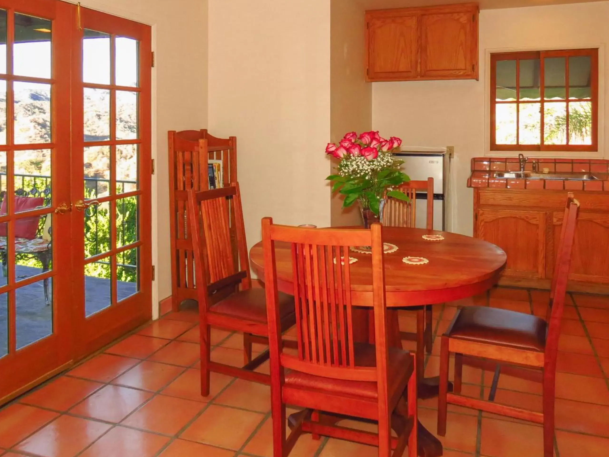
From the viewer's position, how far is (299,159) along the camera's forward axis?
4.48 metres

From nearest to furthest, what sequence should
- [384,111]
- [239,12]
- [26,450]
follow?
[26,450], [239,12], [384,111]

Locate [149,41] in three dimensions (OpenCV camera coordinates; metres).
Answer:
(-1.03, -1.23, 3.91)

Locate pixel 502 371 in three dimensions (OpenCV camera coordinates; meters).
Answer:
(0.95, 0.69, 2.87)

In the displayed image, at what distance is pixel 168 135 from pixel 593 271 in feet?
11.0

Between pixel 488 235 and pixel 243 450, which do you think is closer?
pixel 243 450

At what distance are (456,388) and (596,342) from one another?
130cm

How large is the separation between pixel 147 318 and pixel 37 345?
103 cm

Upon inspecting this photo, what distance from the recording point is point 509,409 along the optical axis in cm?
238

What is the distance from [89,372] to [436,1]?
12.5ft

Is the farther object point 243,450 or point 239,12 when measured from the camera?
point 239,12

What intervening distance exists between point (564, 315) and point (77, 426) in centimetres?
324

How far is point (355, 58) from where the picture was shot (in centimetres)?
491

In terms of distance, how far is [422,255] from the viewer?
8.47 feet

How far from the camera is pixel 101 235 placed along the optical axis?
353 cm

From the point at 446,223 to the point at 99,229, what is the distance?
10.3 ft

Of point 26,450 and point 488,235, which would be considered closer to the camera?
point 26,450

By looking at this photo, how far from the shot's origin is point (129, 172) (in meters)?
3.78

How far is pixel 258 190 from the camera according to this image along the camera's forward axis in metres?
4.63

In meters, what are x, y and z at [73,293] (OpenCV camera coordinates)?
(-1.29, 0.36, 3.30)

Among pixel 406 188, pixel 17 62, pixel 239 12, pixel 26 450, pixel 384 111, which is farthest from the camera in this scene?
pixel 384 111

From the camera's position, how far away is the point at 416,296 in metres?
2.11

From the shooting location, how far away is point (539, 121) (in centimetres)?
531
